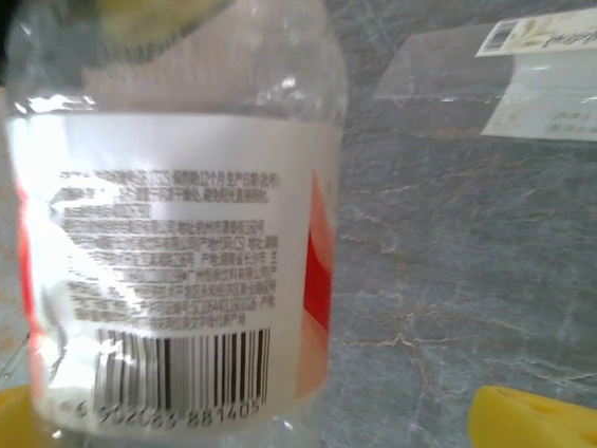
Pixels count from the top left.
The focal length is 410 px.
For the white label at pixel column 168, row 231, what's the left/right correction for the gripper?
1.4 cm left
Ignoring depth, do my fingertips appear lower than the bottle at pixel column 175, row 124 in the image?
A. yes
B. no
A
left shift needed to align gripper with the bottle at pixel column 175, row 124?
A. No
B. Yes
B
